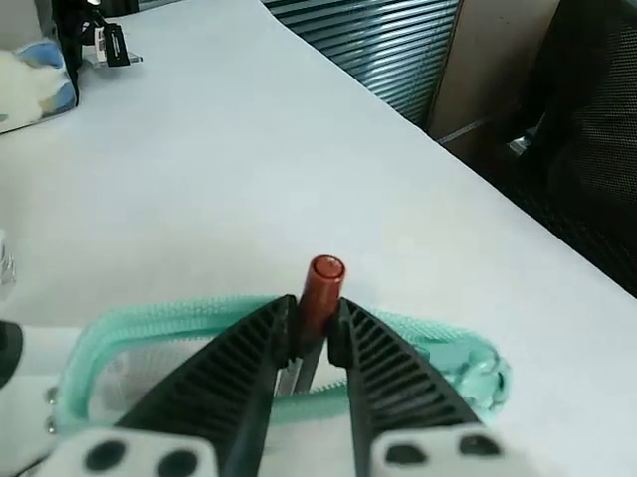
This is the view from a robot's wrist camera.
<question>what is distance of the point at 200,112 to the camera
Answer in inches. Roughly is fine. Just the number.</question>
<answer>16</answer>
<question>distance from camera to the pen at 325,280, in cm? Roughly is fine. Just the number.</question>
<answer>13</answer>
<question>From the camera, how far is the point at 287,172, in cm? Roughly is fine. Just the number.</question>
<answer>38</answer>
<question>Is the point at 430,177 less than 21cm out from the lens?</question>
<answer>no</answer>
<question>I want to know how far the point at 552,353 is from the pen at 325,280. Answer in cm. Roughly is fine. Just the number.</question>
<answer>27</answer>
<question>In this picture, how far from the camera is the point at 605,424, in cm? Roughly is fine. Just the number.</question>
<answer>31</answer>
